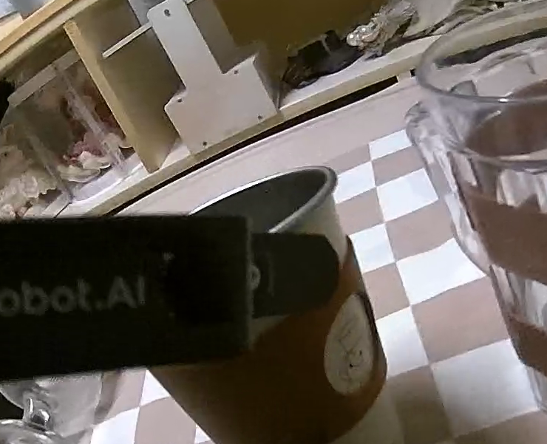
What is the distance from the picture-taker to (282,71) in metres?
0.852

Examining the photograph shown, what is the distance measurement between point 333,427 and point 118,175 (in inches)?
29.19

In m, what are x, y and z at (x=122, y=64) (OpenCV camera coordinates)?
(-0.220, -0.229, 0.749)

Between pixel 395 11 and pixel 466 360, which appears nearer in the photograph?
pixel 466 360

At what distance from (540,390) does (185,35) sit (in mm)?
614

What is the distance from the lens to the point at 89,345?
0.226ft

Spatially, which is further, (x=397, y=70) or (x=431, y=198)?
(x=397, y=70)

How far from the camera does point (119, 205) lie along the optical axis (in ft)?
2.564

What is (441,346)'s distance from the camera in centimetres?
22.4

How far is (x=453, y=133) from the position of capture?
0.407 ft

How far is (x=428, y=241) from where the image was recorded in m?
0.285

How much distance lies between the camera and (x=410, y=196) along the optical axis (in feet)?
1.075

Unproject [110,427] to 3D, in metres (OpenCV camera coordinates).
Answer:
(-0.099, 0.114, 0.296)

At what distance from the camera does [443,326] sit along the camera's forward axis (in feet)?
0.765

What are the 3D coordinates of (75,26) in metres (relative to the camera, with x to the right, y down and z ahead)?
(-0.269, -0.265, 0.668)

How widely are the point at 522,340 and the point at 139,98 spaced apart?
0.707 metres

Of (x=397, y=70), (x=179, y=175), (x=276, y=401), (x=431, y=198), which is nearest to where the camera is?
(x=276, y=401)

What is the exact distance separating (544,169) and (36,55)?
0.814 metres

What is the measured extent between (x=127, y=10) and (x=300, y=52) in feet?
1.045

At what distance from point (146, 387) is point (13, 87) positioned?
68.6 cm

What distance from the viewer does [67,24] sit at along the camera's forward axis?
0.667 m

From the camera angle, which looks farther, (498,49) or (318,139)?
(318,139)

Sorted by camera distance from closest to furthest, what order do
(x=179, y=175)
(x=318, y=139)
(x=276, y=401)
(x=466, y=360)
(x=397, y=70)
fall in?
(x=276, y=401), (x=466, y=360), (x=318, y=139), (x=397, y=70), (x=179, y=175)
